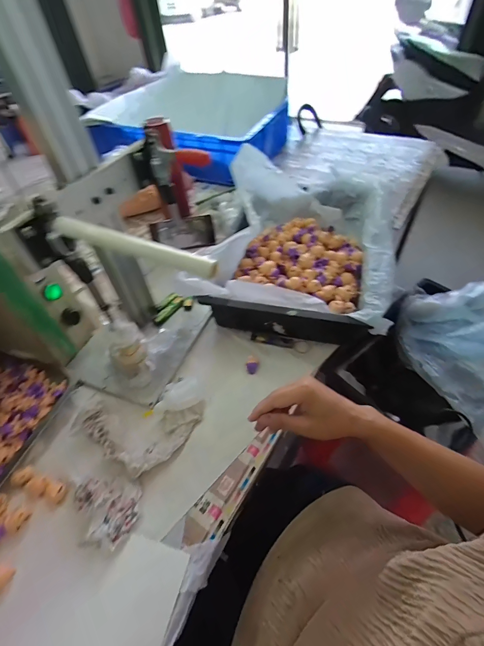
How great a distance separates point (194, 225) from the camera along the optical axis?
803 millimetres

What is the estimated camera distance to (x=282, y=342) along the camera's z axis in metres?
0.581

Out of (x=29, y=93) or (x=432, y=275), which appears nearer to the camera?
(x=29, y=93)

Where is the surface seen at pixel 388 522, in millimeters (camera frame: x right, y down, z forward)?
(197, 268, 419)

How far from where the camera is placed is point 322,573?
358 millimetres

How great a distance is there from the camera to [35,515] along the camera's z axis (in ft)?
1.405

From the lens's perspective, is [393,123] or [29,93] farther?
[393,123]

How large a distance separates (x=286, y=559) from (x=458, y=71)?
8.093 ft

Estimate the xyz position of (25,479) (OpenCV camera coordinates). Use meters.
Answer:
(-0.316, 0.228, 0.456)

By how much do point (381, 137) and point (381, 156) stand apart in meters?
0.204

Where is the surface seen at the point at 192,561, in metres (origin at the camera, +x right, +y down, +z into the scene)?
(-0.061, 0.298, 0.390)

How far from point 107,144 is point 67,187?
79.7cm

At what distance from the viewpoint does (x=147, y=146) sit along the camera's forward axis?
489 millimetres

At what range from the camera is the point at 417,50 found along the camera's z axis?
6.429 ft

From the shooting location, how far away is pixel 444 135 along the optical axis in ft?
6.580

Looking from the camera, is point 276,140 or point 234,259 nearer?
point 234,259

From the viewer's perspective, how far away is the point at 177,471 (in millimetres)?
458

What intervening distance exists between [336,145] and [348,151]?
0.243ft

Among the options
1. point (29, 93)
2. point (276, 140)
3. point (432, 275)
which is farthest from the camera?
point (432, 275)

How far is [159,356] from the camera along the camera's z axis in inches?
22.24

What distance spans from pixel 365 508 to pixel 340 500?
3.9 centimetres

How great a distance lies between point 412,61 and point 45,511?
2801mm

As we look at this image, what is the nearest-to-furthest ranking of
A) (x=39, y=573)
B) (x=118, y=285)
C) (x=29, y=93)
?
(x=29, y=93) < (x=39, y=573) < (x=118, y=285)
